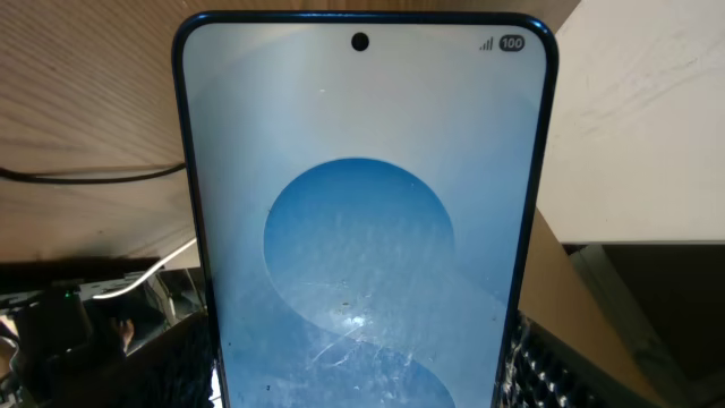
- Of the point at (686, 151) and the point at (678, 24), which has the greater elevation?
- The point at (686, 151).
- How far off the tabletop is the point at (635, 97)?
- Approx. 13.4 centimetres.
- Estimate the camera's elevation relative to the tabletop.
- Approx. 16.2 centimetres.
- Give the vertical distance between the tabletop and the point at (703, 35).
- Approx. 11.6 centimetres.
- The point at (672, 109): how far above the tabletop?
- Approx. 16.8 centimetres.
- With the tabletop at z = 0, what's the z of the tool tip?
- Approx. 17.9 centimetres.
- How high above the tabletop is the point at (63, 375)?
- Approx. 12.7 centimetres.
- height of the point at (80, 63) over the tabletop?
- Approx. 0.0 centimetres.
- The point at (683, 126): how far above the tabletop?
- Approx. 19.2 centimetres.
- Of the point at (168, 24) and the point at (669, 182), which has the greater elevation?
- The point at (669, 182).
